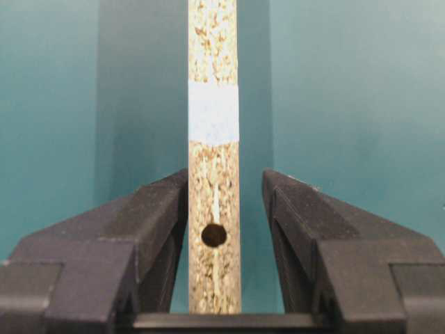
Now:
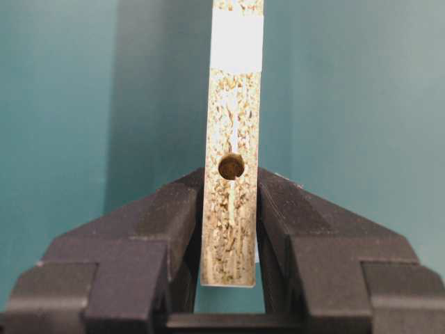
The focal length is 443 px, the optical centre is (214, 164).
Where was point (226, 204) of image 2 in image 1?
[210, 276]
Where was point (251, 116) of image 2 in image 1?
[231, 186]
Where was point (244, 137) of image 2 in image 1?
[225, 207]
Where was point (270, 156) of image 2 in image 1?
[255, 206]
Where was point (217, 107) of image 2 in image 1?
[198, 178]
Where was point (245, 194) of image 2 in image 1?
[227, 265]
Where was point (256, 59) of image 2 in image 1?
[234, 130]
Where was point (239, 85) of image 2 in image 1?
[218, 156]
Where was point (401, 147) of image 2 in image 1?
[382, 191]
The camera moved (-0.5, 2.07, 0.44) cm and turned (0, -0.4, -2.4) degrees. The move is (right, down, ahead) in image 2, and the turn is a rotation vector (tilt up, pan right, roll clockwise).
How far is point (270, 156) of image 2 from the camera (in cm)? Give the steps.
Match in image 1: (255, 206)
Lens distortion: small
With the camera's turn undone = (255, 206) rotated by (0, 0.4, 2.4) degrees = (256, 208)
Disparity in y = 208 - 156 = 52 px
Pixels from centre = 208 - 164 = 44 px
Depth = (focal length * move down - pixels from centre * move ahead) / disparity = (443 * 2.07 - 44 * 0.44) / 52 = (917.01 - 19.36) / 52 = 897.65 / 52 = 17.3 cm
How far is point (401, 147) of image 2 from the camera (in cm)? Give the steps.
Match in image 1: (382, 191)
Lens distortion: small
With the camera's turn undone = (382, 191) rotated by (0, 0.4, 2.4) degrees = (384, 198)
Disparity in y = 198 - 147 = 51 px
Pixels from centre = 198 - 164 = 34 px
Depth = (focal length * move down - pixels from centre * move ahead) / disparity = (443 * 2.07 - 34 * 0.44) / 51 = (917.01 - 14.96) / 51 = 902.05 / 51 = 17.7 cm
